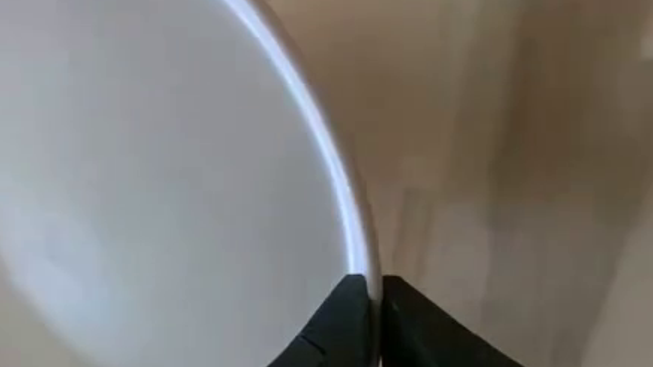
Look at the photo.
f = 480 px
depth of point (66, 132) = 13.5 cm
depth of the cream plate at (79, 182) = 13.8 cm
z offset point (182, 321) from point (351, 305) = 5.1 cm
point (87, 111) observed depth = 13.1 cm
measured distance the cream plate at (79, 182) to point (87, 111) = 2.1 cm
estimated depth of point (391, 109) = 14.7 cm
point (573, 242) z distance from camera = 14.3 cm
